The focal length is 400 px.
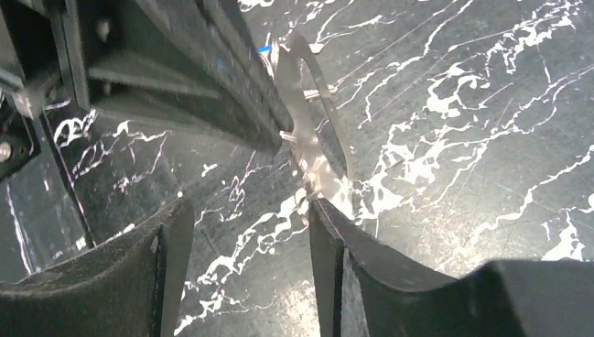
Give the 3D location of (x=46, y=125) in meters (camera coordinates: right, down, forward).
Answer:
(-0.271, -0.046, 0.407)

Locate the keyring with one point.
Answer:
[311, 114]

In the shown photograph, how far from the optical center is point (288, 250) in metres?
0.313

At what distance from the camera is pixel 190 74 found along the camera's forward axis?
0.139 m

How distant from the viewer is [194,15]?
12.3 centimetres

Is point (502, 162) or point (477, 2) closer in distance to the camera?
point (502, 162)

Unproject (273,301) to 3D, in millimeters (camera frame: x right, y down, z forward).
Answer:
(-19, 103, 308)

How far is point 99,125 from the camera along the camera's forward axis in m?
0.386

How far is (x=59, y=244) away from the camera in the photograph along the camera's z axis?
370mm

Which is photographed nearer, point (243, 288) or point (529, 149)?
point (529, 149)

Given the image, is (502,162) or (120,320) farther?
(502,162)

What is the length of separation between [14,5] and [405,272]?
13.2 centimetres

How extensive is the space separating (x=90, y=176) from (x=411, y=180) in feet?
0.971

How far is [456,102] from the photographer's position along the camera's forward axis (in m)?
0.306

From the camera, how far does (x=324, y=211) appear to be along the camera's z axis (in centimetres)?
12.6

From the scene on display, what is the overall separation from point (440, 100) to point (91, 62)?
25.3 cm

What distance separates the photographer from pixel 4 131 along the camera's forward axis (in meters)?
0.412

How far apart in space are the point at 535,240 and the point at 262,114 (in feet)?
0.727
